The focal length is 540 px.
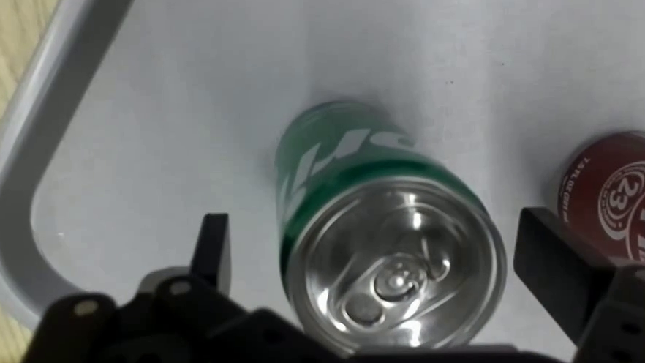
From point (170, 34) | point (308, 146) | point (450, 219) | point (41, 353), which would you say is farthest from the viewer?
point (170, 34)

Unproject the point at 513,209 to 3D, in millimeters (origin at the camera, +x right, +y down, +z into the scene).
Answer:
(84, 13, 249)

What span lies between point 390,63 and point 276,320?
15.3cm

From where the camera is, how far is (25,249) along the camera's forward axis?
0.23m

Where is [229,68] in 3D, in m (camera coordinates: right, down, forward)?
(-0.039, -0.047, 0.221)

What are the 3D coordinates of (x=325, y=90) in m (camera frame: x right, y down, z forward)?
(0.001, -0.038, 0.227)

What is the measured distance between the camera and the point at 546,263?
0.495ft

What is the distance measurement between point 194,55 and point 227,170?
1.99 inches

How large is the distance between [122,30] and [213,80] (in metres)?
0.04

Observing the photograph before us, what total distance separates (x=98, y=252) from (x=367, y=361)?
0.577ft

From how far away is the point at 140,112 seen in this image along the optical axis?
0.727 ft

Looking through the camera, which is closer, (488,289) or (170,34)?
(488,289)

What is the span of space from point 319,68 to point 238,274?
9.9 cm

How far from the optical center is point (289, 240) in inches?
5.58

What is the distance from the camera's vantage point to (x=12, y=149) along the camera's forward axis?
20.9 cm

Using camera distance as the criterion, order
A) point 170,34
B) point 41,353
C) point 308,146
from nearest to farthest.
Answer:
point 41,353 < point 308,146 < point 170,34

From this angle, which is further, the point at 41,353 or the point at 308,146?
the point at 308,146

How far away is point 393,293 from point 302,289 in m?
0.02

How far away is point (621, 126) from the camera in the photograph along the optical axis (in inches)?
9.61

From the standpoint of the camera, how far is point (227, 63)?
0.22 m

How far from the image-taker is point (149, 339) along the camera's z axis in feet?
0.36

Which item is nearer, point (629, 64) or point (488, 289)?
point (488, 289)

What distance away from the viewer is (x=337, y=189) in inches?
5.49
